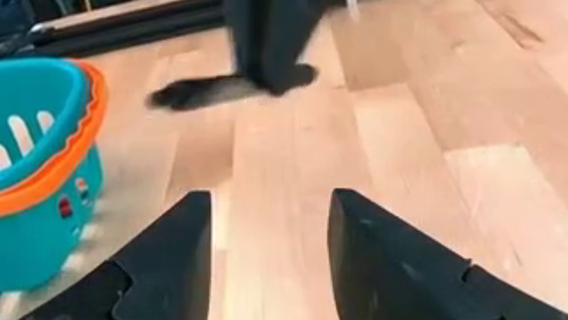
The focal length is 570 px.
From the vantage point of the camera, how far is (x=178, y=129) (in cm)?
47.1

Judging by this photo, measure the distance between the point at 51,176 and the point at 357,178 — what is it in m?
0.191

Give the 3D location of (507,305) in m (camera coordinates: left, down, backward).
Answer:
(-0.025, 0.016, -0.068)

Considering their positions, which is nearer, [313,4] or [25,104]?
[313,4]

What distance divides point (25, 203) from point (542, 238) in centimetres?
26.7

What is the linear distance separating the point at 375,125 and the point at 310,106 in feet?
0.203

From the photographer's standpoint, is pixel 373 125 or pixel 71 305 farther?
pixel 373 125

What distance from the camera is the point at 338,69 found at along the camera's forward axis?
19.79 inches

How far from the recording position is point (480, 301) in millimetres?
68

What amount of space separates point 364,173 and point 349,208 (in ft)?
0.941

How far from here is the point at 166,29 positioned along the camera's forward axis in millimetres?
646

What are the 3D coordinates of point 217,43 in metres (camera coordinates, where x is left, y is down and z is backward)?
(0.073, -0.127, -0.605)

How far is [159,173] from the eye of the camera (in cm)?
42.6

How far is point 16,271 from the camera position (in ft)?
1.067

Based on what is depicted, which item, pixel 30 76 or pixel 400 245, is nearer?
pixel 400 245

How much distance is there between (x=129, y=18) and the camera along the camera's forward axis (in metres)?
0.686

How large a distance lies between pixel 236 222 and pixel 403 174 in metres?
0.110

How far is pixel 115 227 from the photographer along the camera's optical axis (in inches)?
15.01

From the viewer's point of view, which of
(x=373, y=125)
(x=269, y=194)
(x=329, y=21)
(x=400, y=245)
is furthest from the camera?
(x=329, y=21)

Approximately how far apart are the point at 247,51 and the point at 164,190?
203 mm

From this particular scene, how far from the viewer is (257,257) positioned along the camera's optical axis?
1.103ft

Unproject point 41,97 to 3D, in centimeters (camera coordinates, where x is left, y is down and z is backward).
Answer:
(17.9, -4.6, -40.1)

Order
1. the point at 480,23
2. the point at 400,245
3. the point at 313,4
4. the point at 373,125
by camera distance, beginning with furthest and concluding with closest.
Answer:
the point at 480,23, the point at 373,125, the point at 313,4, the point at 400,245
